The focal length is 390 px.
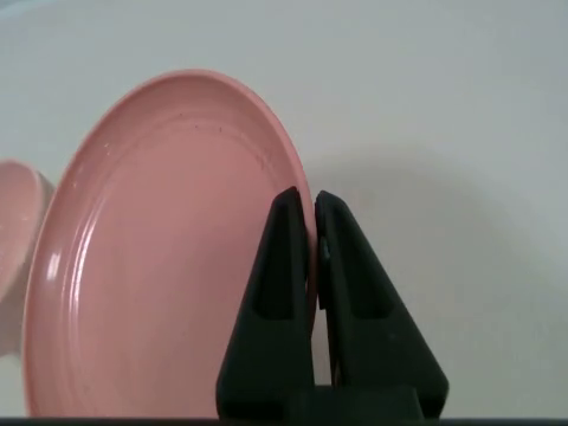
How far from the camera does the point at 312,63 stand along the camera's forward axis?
1.038 feet

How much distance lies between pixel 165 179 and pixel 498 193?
0.17m

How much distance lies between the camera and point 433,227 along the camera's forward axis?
215 mm

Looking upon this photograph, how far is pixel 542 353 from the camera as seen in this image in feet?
0.56

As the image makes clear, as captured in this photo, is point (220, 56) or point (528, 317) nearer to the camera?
point (528, 317)

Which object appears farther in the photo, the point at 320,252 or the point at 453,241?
the point at 453,241

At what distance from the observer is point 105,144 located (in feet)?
0.58

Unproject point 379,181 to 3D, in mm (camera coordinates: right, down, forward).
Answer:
(59, -20, 241)

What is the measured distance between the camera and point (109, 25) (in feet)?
1.62

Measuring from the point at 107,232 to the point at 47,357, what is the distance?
0.06 meters

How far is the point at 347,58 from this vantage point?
30.5cm

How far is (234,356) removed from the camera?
0.07m

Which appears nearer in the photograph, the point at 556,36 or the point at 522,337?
the point at 522,337

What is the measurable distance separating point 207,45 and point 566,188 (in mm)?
332

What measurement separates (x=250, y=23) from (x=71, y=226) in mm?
284

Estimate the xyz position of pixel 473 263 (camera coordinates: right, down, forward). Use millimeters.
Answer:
(98, 26, 198)

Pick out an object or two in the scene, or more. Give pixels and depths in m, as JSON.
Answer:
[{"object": "pink plate", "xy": [153, 237], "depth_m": 0.164}]

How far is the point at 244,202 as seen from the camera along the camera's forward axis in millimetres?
141
